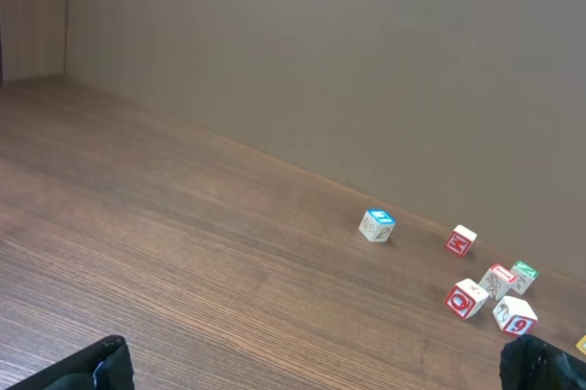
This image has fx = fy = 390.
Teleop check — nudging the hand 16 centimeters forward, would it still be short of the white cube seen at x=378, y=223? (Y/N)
Y.
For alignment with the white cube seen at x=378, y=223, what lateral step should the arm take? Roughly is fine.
Right: 7 centimeters.
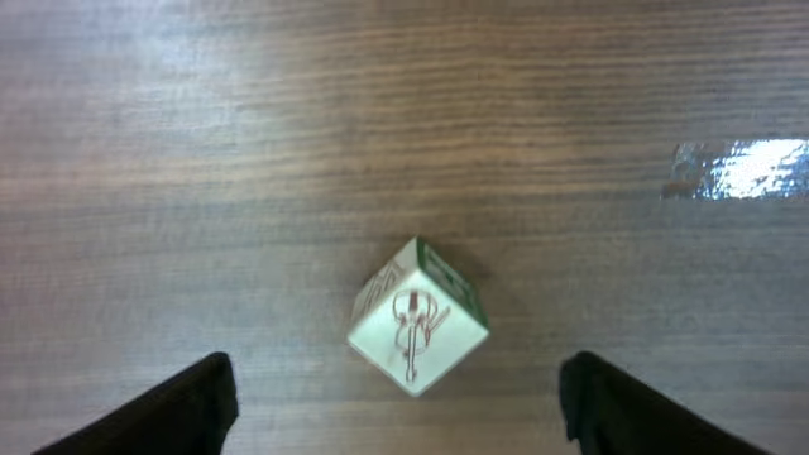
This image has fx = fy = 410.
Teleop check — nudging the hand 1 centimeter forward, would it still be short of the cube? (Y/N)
Y.
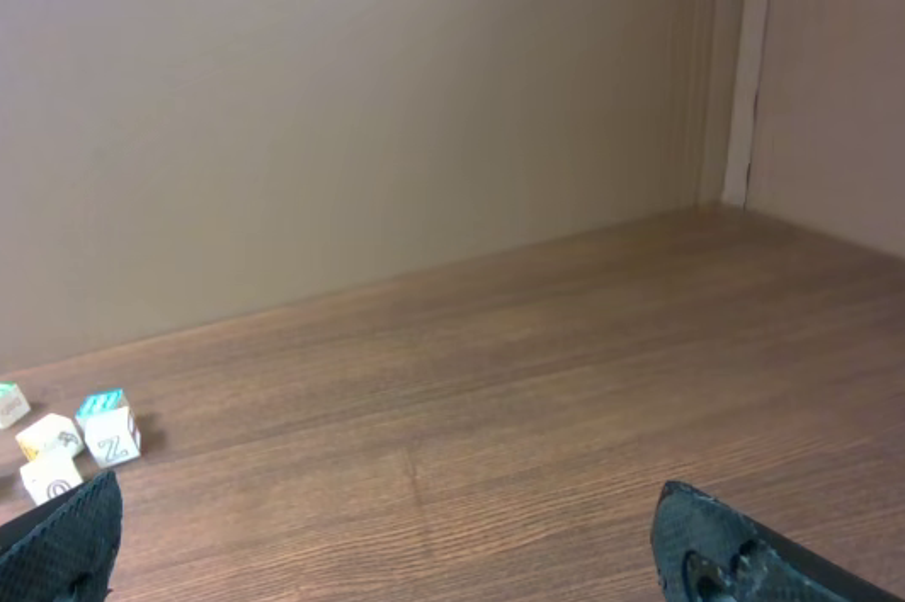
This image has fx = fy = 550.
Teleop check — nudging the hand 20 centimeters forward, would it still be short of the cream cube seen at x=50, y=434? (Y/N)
Y.
